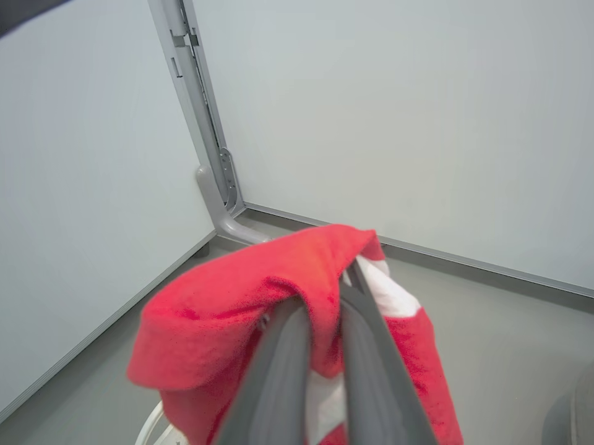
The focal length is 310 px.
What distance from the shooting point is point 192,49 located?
644 millimetres

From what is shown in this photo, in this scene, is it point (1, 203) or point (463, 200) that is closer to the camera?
point (1, 203)

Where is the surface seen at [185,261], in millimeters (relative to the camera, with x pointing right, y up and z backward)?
(-257, -90, -720)

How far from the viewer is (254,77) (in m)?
0.629

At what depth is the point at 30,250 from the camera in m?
0.452

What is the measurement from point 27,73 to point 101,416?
0.547 m

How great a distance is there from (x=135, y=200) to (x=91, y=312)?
21.4 centimetres

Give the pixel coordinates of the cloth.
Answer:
[242, 303]

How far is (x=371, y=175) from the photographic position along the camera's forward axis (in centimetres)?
61.8

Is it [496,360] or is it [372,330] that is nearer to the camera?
[372,330]

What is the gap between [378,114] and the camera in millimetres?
540

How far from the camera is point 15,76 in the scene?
1.270 ft

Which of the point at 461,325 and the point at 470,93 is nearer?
the point at 470,93

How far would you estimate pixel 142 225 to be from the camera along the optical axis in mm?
598

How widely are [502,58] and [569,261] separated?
1.237 ft

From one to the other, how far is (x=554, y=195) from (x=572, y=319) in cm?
27.5

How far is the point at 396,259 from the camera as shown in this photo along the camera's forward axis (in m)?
0.734

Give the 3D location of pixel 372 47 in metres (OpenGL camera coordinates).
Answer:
(0.123, 0.286, -0.483)
